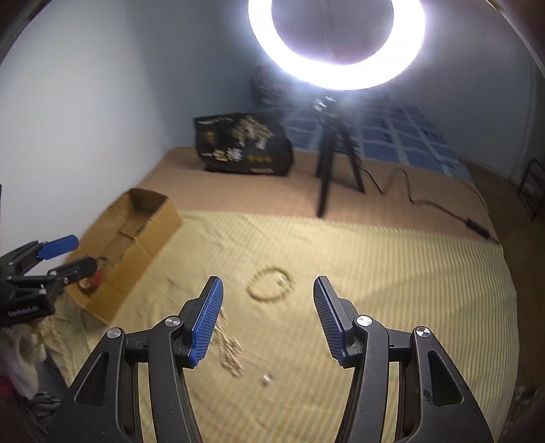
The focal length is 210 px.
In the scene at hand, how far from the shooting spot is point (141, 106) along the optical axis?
1.578 ft

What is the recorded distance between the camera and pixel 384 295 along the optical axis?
235mm

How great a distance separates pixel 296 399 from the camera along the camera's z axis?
0.17m

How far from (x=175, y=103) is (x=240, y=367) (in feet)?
2.55

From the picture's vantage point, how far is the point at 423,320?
7.69 inches

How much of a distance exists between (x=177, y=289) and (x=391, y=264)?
1.047 feet

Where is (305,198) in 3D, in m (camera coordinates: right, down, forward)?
(0.071, -0.055, 0.400)

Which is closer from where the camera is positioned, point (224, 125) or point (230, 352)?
point (230, 352)

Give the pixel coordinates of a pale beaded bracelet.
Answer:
(269, 288)

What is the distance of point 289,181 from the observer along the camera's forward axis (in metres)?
0.45

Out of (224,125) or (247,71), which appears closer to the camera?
(224,125)

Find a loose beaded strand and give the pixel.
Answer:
(230, 351)

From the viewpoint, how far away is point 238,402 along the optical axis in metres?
0.17

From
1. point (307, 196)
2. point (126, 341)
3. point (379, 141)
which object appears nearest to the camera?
point (126, 341)

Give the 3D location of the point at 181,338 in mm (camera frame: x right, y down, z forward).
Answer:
(-34, 44, 69)

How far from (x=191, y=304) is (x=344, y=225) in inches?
11.60

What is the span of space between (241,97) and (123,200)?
32.75 inches

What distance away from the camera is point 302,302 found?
25.2 cm

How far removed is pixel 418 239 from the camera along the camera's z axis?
0.937 ft
